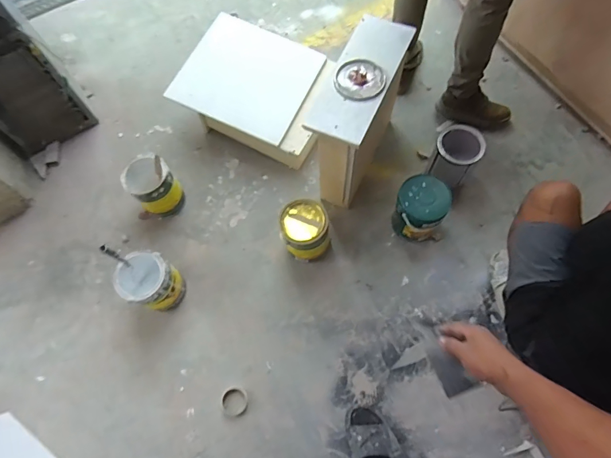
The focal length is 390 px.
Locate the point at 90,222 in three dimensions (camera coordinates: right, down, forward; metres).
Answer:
(-0.868, -0.024, 1.571)

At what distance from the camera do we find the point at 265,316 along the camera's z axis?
1.401m

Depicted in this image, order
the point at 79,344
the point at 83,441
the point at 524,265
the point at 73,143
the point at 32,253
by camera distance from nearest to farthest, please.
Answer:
the point at 524,265 → the point at 83,441 → the point at 79,344 → the point at 32,253 → the point at 73,143

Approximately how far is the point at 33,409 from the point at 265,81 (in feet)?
4.696

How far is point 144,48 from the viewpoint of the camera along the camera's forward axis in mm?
1871

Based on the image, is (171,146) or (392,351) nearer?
(392,351)

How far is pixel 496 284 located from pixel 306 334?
688 millimetres

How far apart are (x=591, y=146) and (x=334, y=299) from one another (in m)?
1.216

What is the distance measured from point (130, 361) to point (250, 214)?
68.2 centimetres

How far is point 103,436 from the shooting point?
4.175ft

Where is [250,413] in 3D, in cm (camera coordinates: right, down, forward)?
(-17.8, 60.1, 126.8)

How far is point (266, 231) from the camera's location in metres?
1.521

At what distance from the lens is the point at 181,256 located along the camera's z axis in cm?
149.5

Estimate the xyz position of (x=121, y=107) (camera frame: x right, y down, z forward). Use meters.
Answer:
(-0.840, -0.557, 1.781)

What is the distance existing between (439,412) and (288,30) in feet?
5.794

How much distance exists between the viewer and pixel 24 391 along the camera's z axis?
1.319m

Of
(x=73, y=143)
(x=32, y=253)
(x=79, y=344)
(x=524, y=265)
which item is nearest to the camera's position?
(x=524, y=265)

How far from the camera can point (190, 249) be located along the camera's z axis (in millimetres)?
1510

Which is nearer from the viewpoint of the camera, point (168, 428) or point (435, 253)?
point (168, 428)

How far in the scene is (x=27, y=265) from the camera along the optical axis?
4.990 feet

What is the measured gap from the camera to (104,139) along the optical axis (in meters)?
1.731

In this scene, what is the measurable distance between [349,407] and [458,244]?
70.0cm

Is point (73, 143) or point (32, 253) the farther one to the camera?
point (73, 143)
